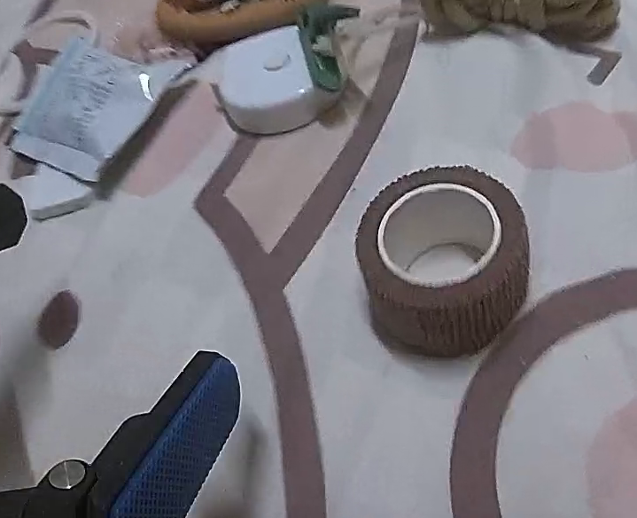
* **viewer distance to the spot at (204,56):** 0.246 metres
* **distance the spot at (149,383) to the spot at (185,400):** 0.063 metres
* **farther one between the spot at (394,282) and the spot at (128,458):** The spot at (394,282)
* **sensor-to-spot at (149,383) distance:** 0.158 metres
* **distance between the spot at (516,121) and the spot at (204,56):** 0.154 metres
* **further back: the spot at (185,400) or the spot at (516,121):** The spot at (516,121)
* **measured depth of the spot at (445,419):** 0.124 metres
